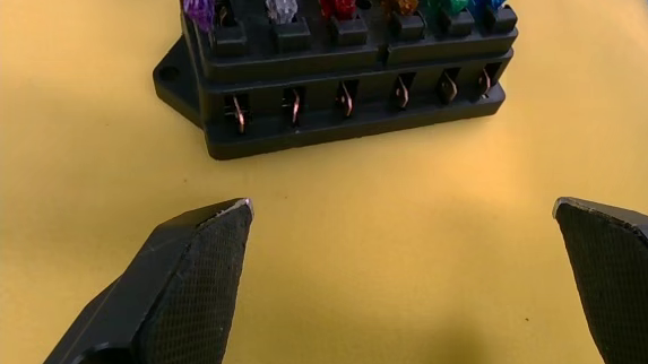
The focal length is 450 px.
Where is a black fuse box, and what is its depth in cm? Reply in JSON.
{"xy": [312, 79], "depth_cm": 11.5}
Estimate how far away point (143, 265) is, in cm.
6.6
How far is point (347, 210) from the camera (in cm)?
12.1
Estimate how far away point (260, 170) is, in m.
0.12
